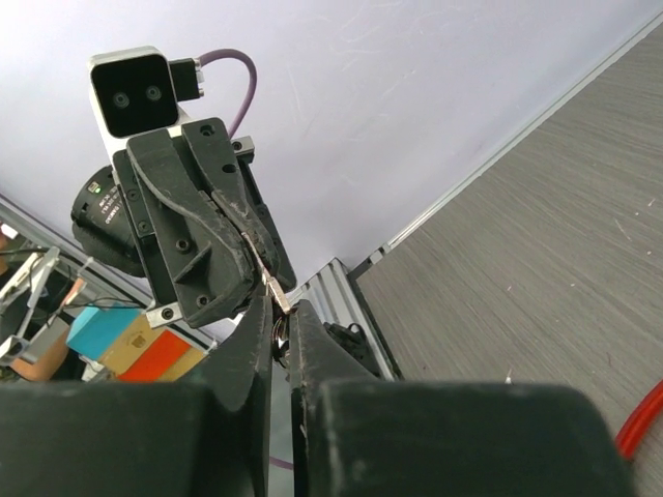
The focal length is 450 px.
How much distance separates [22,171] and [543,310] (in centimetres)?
73.9

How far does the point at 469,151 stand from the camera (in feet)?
2.682

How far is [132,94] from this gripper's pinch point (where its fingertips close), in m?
0.165

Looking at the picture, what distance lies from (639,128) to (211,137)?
569 millimetres

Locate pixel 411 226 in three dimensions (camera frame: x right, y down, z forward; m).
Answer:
(0.134, -0.038, 0.782)

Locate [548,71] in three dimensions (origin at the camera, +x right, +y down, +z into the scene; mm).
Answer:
(358, -293, 780)

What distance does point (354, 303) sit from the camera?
0.728 m

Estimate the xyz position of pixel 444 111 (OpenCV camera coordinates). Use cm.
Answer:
(18.7, -22.9, 77.0)

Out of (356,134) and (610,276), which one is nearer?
(610,276)

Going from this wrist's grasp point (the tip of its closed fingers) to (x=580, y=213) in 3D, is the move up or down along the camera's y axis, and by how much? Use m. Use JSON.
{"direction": "up", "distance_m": 0.061}

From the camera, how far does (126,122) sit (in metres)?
0.242

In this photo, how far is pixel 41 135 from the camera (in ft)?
2.051

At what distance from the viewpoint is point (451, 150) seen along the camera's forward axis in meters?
0.808

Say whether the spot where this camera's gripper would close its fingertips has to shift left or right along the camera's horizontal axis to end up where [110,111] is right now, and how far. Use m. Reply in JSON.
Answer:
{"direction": "left", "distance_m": 0.104}

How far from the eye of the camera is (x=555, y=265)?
53.3 cm

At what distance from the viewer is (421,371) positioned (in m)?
0.563

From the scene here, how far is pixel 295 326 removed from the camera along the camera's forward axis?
11.3 centimetres

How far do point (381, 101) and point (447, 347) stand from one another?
40.3 centimetres

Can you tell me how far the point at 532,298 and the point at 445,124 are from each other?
0.371 m

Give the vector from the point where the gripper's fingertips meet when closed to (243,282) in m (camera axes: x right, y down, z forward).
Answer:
(-0.014, -0.008, 0.010)

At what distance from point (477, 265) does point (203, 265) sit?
48.1cm

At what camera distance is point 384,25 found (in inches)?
26.80

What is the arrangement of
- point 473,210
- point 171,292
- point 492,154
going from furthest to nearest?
point 492,154 > point 473,210 > point 171,292

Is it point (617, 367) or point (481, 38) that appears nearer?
point (617, 367)

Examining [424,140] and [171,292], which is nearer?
[171,292]

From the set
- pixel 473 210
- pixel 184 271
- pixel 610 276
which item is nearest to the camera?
pixel 184 271

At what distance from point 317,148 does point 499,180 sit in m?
0.286
